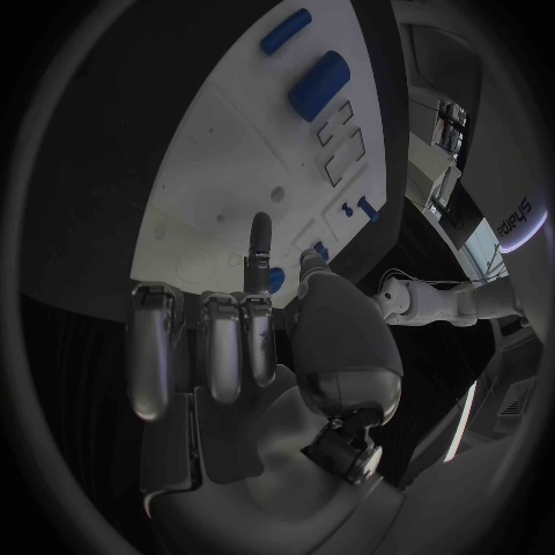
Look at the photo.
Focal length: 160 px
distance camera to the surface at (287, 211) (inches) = 8.2
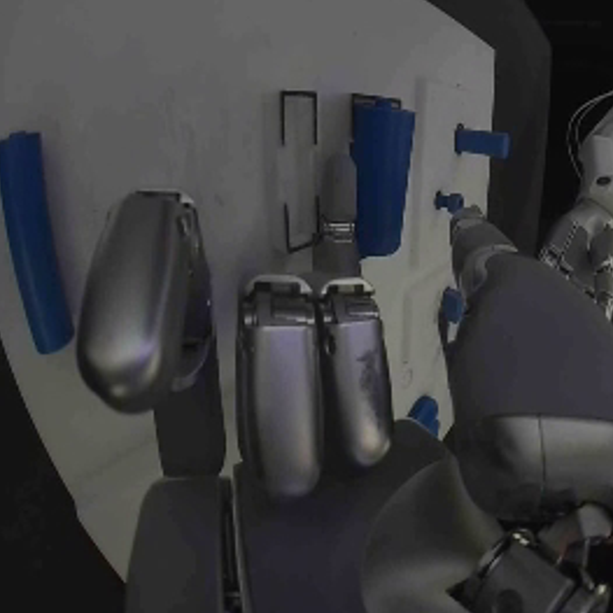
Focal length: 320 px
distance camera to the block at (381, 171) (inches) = 5.4
